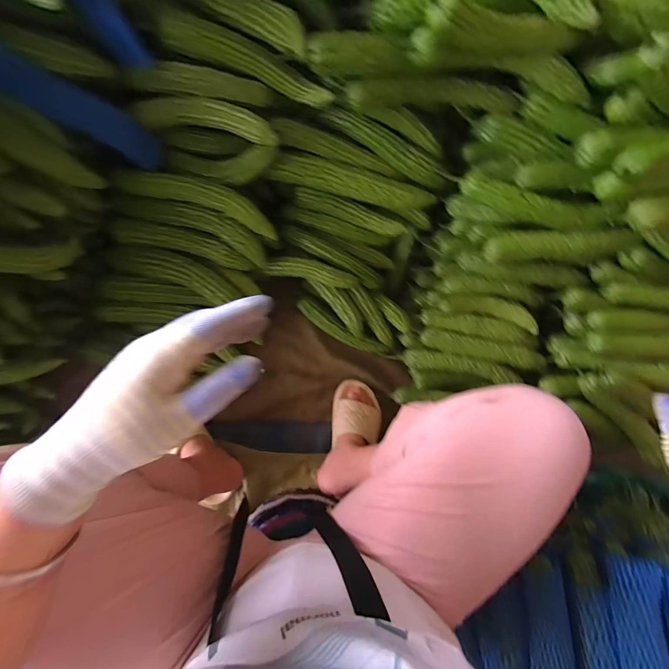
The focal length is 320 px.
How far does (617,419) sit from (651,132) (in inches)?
19.02

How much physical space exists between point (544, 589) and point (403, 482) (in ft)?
1.01

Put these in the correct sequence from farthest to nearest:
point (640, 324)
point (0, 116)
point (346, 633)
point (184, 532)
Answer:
point (640, 324), point (0, 116), point (184, 532), point (346, 633)

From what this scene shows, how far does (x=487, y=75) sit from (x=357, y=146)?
0.745 feet

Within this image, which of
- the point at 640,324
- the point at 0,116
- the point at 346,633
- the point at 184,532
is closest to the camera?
the point at 346,633

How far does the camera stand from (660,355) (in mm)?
561

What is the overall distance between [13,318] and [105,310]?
0.12 metres

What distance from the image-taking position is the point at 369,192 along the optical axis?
568 mm

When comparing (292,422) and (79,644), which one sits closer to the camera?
(79,644)

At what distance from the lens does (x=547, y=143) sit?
50.4 cm

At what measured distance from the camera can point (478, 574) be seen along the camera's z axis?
1.205ft

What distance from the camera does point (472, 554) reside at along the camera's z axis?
0.35m

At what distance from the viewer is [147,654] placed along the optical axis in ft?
0.99

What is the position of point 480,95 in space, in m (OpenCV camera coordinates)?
(0.235, -0.387, 0.510)

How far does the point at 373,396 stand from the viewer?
0.70m

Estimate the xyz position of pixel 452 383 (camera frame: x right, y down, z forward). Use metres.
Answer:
(0.250, 0.105, 0.668)

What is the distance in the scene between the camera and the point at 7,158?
413mm

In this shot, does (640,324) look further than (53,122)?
Yes

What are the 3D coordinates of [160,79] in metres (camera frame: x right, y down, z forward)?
(-0.256, -0.376, 0.465)

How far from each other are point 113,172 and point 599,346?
89.7 cm

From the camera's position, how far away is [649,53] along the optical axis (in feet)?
1.23

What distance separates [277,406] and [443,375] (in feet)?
1.20

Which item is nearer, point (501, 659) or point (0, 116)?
point (0, 116)
